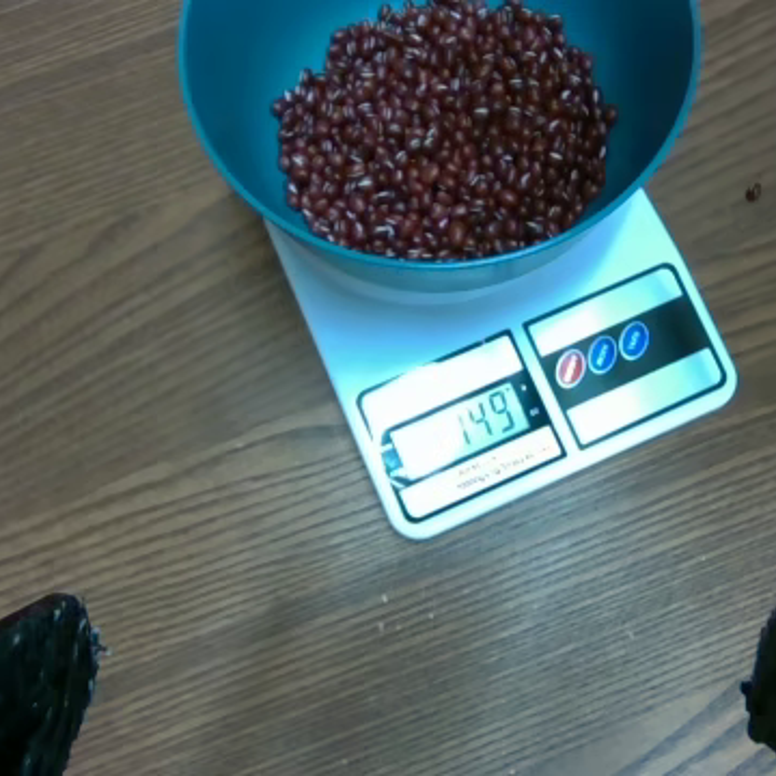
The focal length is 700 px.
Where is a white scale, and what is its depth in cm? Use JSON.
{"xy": [507, 380], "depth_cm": 28.1}
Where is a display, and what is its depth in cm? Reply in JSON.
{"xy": [473, 423], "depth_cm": 27.9}
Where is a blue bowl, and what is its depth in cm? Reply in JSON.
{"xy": [253, 42], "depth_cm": 25.9}
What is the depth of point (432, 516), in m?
0.273
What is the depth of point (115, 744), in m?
0.268
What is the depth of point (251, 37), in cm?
25.9
